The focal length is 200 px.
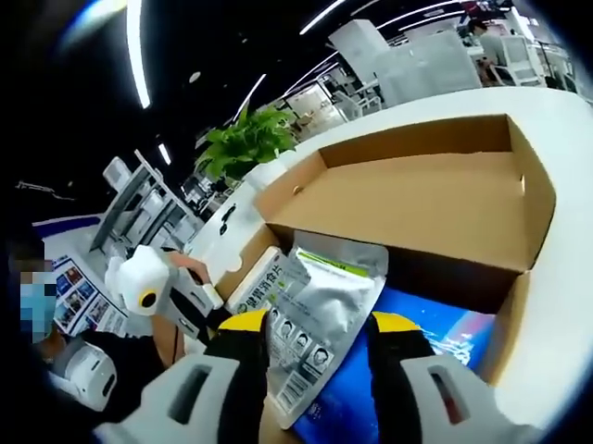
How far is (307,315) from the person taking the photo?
5.47 inches

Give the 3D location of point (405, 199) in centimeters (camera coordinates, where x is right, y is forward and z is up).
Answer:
(7.7, 14.7, 2.2)

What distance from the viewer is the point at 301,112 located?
15.691ft

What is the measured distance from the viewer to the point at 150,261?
0.544 ft

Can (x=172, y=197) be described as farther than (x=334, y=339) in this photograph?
Yes

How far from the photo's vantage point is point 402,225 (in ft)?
0.406

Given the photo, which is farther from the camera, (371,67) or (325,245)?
(371,67)

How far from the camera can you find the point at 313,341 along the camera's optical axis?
0.120 metres

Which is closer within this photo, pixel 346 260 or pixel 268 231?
pixel 346 260

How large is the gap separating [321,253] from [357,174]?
129mm

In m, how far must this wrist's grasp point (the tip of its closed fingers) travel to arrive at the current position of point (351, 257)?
0.039

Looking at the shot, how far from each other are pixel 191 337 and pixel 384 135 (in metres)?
0.360

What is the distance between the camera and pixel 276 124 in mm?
546

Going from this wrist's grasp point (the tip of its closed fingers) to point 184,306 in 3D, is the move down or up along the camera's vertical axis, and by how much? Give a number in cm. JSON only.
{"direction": "down", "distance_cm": 4.3}

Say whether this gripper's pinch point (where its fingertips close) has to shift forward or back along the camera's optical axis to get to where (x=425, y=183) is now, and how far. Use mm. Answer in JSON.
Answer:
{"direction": "forward", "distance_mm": 21}

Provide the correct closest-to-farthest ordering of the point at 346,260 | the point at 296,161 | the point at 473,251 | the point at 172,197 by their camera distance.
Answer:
the point at 473,251 → the point at 346,260 → the point at 296,161 → the point at 172,197

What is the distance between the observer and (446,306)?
0.301ft

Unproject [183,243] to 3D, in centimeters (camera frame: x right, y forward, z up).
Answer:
(-167.1, 214.8, -23.1)

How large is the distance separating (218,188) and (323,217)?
18.138ft

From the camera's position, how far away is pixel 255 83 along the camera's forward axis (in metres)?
3.636

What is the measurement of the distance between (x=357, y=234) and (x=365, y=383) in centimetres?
10.5

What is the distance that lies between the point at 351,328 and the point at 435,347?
0.178 feet

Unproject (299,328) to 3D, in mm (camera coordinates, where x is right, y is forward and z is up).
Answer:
(-9, 137, -80)

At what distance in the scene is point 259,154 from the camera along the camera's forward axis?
1.896 feet

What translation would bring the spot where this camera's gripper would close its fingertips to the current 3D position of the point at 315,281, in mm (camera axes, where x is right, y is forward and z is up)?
(-8, 26, 10)

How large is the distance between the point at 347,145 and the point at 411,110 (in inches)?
17.81

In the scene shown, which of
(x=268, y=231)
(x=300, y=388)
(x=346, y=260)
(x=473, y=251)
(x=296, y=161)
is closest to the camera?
(x=473, y=251)
